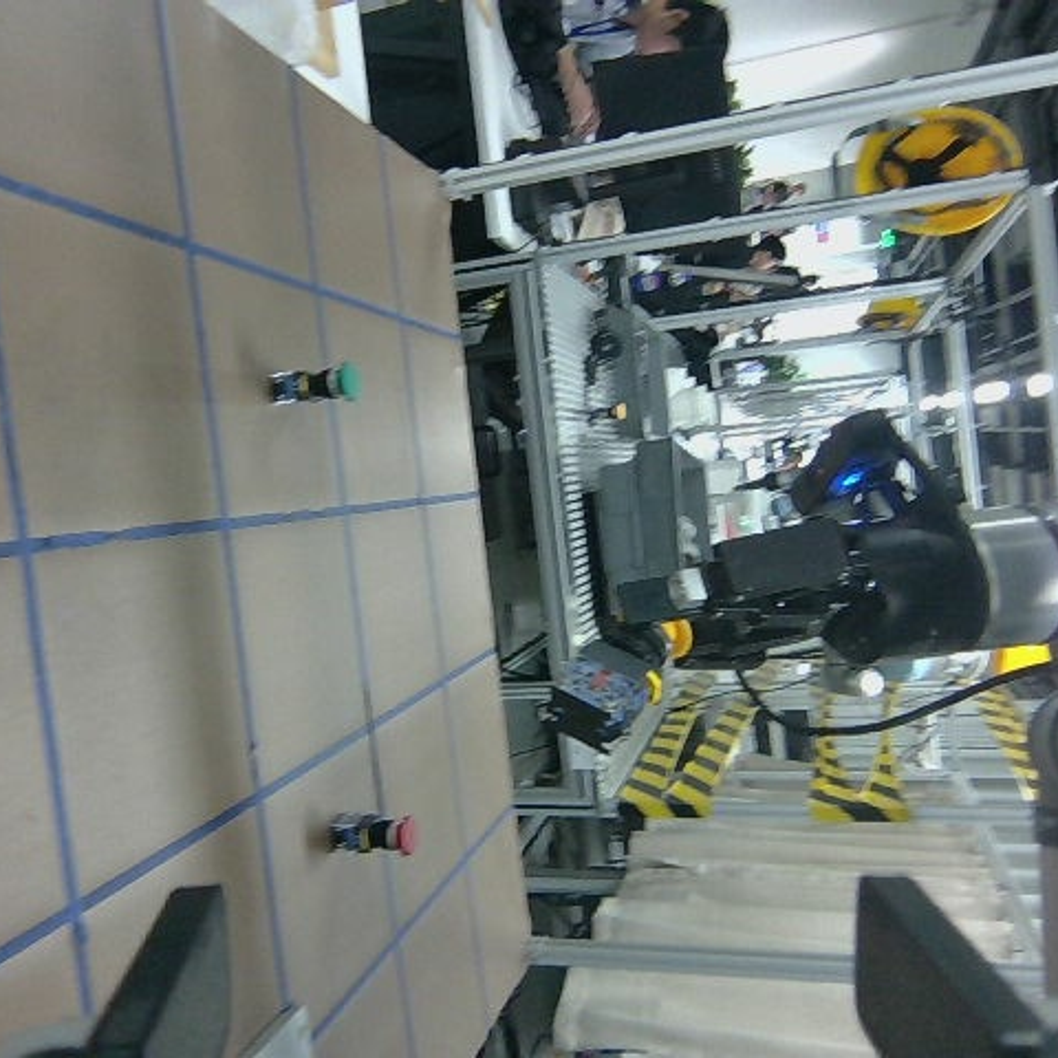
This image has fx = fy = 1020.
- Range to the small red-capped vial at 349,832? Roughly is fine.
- 1.02 m.
